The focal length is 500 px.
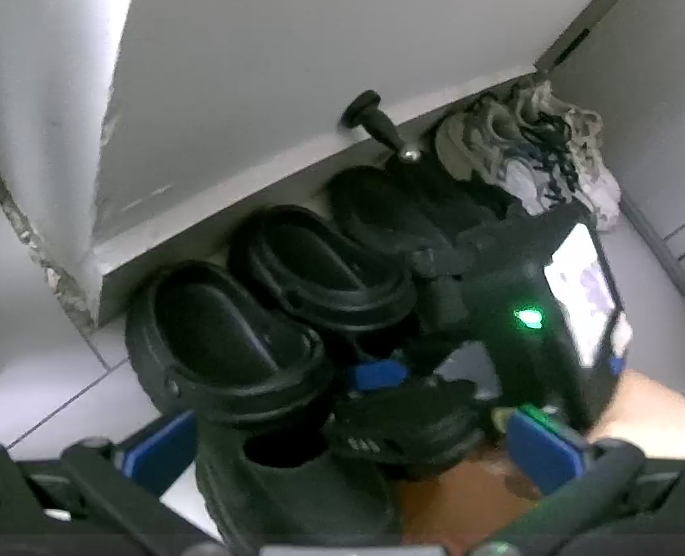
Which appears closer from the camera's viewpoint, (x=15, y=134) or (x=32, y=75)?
(x=32, y=75)

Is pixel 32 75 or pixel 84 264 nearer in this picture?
pixel 32 75

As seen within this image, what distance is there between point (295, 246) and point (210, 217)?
8.4 centimetres

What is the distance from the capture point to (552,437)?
10.9cm

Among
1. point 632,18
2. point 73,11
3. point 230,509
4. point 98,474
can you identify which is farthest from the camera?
point 632,18

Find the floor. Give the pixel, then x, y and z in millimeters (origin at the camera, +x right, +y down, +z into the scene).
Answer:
[24, 399], at (-220, 81, 279)

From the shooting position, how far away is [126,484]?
79 millimetres

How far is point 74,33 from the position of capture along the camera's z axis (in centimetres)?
18.0

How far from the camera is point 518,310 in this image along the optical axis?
0.18 metres

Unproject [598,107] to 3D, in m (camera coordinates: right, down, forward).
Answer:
(0.509, -0.348, 0.848)

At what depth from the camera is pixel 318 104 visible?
360 millimetres

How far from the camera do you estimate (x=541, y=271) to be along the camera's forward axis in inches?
6.89

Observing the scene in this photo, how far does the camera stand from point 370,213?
475 millimetres

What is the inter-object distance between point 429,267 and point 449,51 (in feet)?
0.79

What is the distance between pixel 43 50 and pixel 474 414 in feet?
0.92

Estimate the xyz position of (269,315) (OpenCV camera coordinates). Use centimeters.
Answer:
(-5.1, 2.6, 34.0)

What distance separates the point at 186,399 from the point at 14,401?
0.13 metres

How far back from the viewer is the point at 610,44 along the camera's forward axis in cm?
77.2

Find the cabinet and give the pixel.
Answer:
(323, 26)
